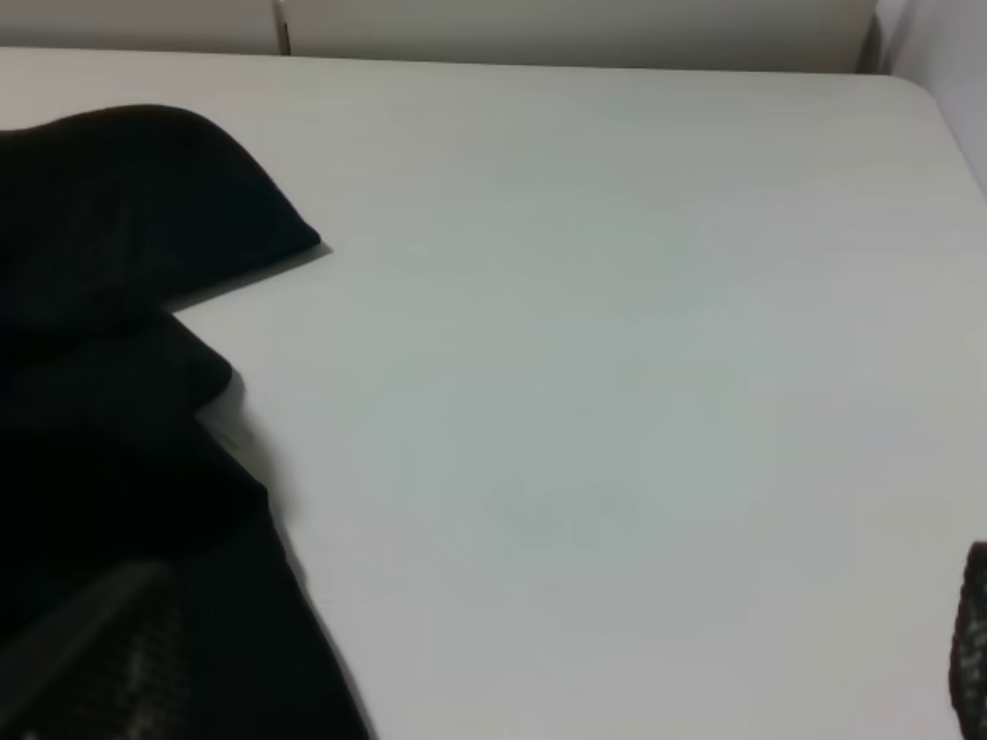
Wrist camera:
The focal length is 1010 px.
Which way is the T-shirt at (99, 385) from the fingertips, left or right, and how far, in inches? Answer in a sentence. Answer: The side offset from the fingertips to the T-shirt at (99, 385) works out to 7 in to the left.
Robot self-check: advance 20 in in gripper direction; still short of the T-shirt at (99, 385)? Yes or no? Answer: no
